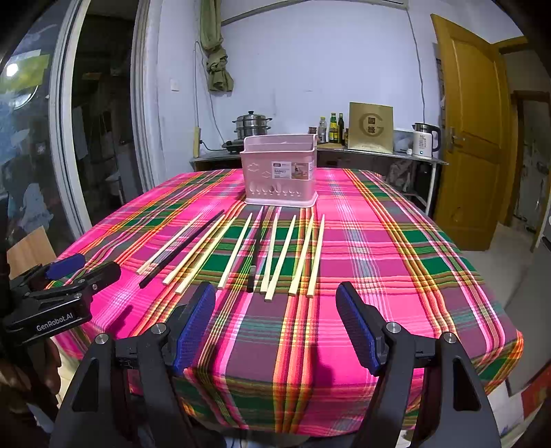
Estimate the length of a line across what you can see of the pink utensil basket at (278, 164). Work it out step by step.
Actual span ≈ 14.2 cm
Edges: (243, 172), (315, 170)
Apparent span = sqrt((315 - 243)^2 + (172 - 170)^2) = 72 px
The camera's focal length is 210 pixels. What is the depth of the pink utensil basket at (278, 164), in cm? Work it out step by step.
Depth = focal length * actual span / apparent span = 210 * 14.2 / 72 = 41.4 cm
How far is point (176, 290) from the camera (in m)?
0.21
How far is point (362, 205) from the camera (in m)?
0.40
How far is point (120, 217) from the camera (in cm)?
43.6
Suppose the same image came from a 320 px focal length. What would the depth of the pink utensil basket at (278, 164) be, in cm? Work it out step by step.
Depth = focal length * actual span / apparent span = 320 * 14.2 / 72 = 63.1 cm
